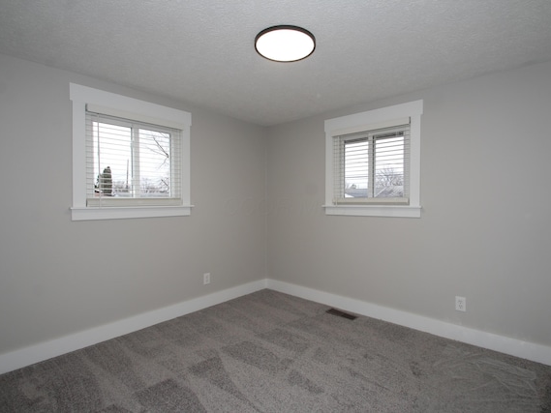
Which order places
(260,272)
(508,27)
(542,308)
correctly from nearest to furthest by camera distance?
(508,27)
(542,308)
(260,272)

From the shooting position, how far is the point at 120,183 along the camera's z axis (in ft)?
9.68

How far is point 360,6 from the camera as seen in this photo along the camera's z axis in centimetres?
169

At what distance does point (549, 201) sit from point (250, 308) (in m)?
3.04

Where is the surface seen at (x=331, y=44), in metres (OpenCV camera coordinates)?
(0.40, -1.14, 2.09)

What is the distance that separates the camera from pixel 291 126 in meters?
4.05

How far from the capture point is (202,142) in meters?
3.58

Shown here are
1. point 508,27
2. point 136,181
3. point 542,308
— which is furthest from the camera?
point 136,181

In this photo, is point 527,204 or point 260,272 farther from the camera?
point 260,272

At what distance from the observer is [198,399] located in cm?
196

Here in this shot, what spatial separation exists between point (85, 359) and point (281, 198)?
2735 mm

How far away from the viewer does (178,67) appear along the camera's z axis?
8.14ft

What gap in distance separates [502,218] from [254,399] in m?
2.43

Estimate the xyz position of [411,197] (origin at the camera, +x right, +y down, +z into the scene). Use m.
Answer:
(1.38, -0.09, 2.98)

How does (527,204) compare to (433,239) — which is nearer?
(527,204)

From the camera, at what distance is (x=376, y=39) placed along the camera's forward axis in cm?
202

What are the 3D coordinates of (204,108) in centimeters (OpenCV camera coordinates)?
(-84, -116, 357)

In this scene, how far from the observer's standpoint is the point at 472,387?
2.03 m

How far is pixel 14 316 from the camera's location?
2350 millimetres

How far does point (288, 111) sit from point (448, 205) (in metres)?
2.06

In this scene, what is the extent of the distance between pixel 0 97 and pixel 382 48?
2.84 meters

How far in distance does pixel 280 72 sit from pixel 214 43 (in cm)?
64

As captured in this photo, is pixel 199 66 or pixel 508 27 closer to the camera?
pixel 508 27
